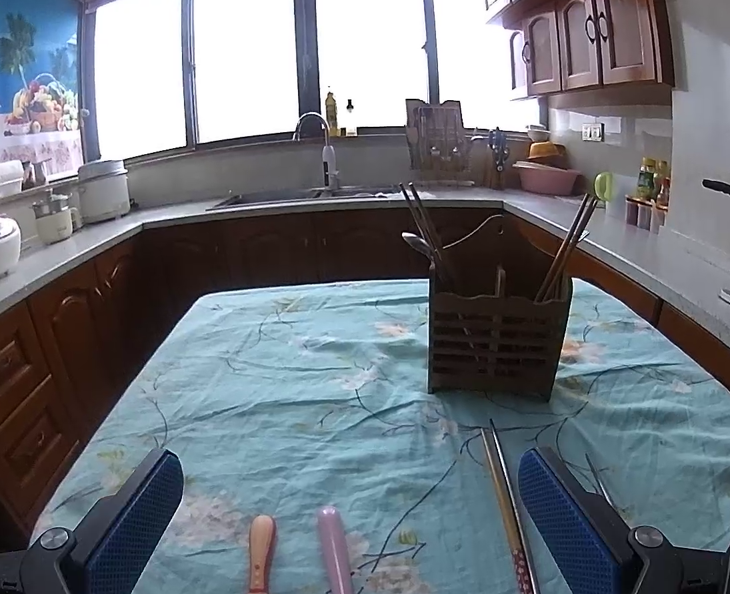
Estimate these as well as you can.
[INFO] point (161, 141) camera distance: 198.8 cm
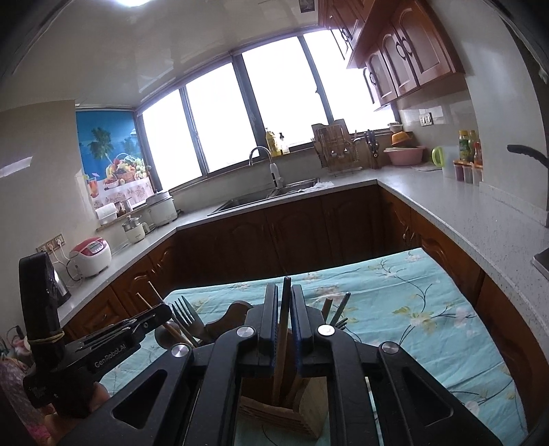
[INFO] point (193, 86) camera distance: 163.9 cm
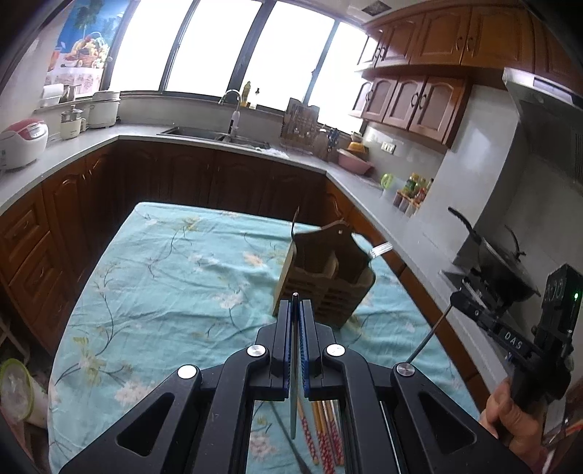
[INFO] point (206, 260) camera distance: 46.3 cm
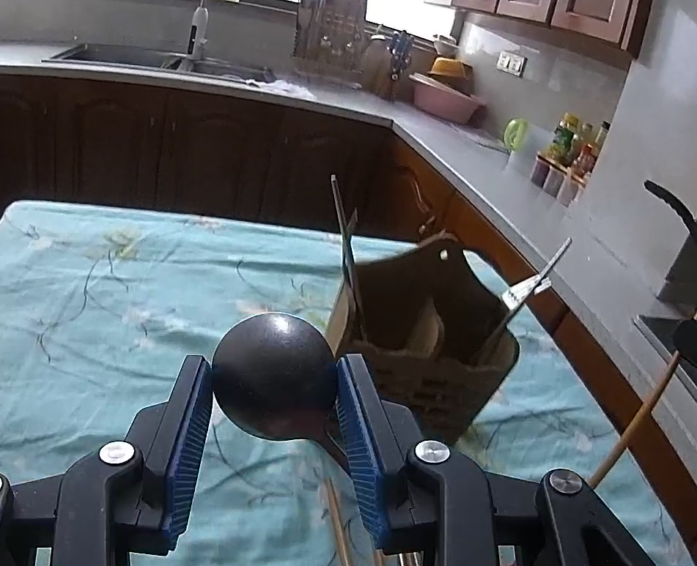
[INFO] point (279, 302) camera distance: 52.9 cm
